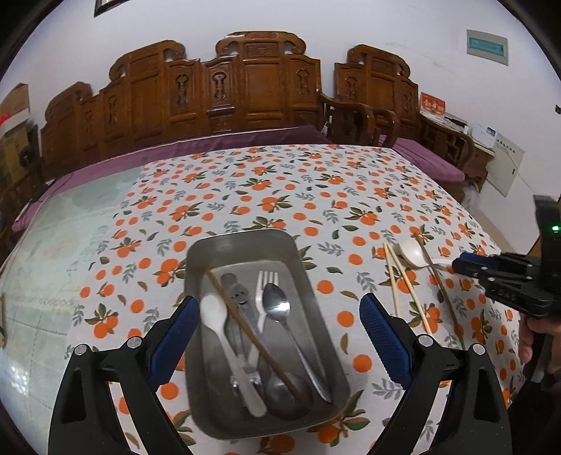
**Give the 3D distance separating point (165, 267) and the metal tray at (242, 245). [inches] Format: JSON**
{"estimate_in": 4.8}

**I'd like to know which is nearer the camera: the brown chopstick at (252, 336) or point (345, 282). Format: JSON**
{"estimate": "brown chopstick at (252, 336)"}

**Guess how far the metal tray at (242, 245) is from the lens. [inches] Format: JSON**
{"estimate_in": 10.4}

